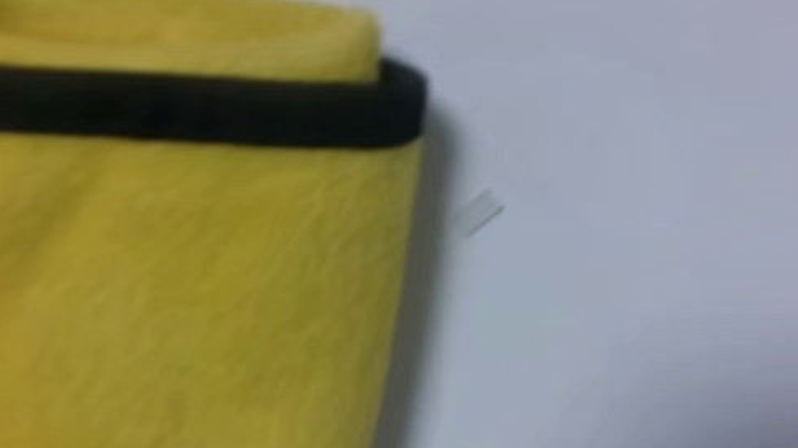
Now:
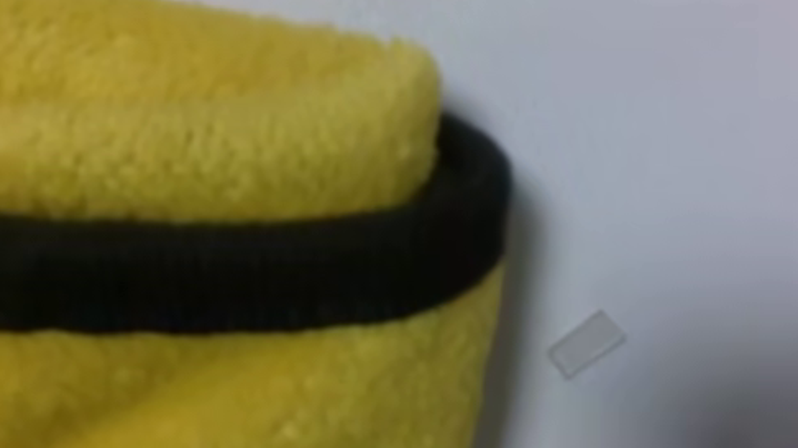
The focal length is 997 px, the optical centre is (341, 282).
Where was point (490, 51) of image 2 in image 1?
[394, 35]
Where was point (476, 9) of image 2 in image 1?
[385, 10]
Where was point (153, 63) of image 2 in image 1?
[193, 42]
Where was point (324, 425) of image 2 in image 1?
[298, 251]
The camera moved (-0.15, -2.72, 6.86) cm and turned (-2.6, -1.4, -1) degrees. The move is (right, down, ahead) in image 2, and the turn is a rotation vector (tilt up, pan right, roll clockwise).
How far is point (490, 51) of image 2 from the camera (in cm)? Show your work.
Match in image 1: (394, 35)
Lens distortion: small
Without the rotation = (394, 35) rotated by (2.6, 1.4, 1) degrees = (424, -13)
Disparity in x = 424 - 490 = -66 px
Pixels from centre = 424 - 341 = 83 px
Depth = (focal length * move right - pixels from centre * move ahead) / disparity = (997 * (-0.15) - 83 * 6.86) / (-66) = (-149.55 - 569.38) / (-66) = -718.93 / (-66) = 10.9 cm
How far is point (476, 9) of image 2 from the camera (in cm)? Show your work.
Match in image 1: (385, 10)
Lens distortion: small
Without the rotation = (385, 10) rotated by (2.6, 1.4, 1) degrees = (415, -39)
Disparity in x = 415 - 476 = -61 px
Pixels from centre = 415 - 341 = 74 px
Depth = (focal length * move right - pixels from centre * move ahead) / disparity = (997 * (-0.15) - 74 * 6.86) / (-61) = (-149.55 - 507.64) / (-61) = -657.19 / (-61) = 10.8 cm
